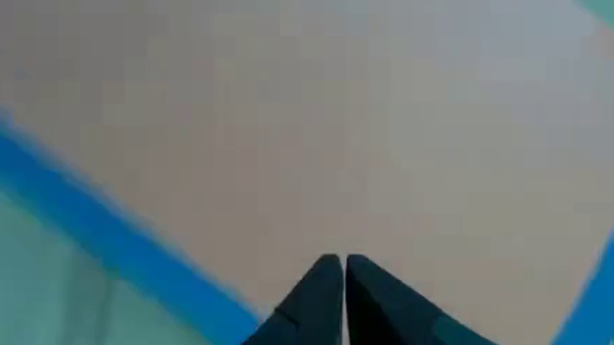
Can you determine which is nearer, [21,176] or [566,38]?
[21,176]

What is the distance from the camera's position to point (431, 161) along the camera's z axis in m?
0.214

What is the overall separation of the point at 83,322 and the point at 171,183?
0.214 feet

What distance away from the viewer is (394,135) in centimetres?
21.2

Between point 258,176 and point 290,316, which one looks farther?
point 258,176

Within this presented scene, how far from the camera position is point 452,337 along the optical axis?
6.4 cm

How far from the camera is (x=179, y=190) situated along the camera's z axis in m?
0.190

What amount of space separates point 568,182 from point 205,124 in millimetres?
181

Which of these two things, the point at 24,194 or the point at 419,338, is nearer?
the point at 419,338

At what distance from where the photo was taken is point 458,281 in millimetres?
207

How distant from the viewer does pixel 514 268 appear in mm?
214

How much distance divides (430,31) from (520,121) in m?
0.064

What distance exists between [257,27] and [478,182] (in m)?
0.127

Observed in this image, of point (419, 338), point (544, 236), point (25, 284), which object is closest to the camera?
point (419, 338)

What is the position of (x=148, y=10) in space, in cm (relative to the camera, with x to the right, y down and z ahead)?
(-6.9, -7.0, 19.9)

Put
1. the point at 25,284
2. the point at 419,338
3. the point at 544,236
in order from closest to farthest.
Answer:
the point at 419,338, the point at 25,284, the point at 544,236

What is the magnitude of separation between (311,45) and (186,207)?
0.305ft

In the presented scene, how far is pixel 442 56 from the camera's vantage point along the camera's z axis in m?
0.224

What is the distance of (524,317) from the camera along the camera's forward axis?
0.211m

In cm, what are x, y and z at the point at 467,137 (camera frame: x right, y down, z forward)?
(7.8, -1.7, 22.0)

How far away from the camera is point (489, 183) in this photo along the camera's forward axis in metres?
0.218

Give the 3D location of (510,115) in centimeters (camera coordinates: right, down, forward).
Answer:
(10.2, -2.8, 22.6)

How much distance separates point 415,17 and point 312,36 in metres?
0.053
